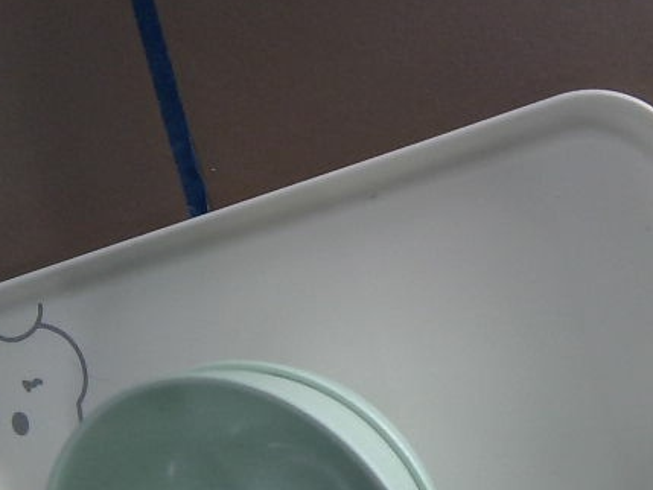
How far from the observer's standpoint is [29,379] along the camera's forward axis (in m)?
0.312

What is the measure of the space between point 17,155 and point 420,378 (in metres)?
0.202

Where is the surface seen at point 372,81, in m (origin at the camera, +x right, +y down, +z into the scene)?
(0.018, -0.063, 0.272)

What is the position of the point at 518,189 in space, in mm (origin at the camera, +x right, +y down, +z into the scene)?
(69, -20, 253)

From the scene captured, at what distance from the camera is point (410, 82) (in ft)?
0.879

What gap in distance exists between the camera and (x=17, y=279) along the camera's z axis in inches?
12.25

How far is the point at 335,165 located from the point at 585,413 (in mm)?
130

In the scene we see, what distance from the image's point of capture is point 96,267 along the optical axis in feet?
0.988

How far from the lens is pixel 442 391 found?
0.260 m

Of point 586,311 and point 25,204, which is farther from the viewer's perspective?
point 25,204

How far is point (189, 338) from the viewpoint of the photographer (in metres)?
0.290

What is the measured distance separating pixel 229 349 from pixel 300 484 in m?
0.061

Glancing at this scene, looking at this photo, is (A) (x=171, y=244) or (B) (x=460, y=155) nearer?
(B) (x=460, y=155)

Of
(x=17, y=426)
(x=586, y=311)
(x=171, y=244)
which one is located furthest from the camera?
(x=17, y=426)

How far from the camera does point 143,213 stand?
299mm

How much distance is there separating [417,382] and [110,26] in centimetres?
19.7

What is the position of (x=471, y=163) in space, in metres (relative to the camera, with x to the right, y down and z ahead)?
(0.053, -0.030, 0.258)

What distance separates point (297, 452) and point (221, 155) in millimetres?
122

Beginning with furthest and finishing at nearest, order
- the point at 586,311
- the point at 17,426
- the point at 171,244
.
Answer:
1. the point at 17,426
2. the point at 171,244
3. the point at 586,311

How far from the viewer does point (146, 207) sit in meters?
0.299

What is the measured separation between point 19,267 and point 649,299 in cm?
26.0

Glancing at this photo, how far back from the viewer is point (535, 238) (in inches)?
9.90

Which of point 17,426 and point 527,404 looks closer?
point 527,404
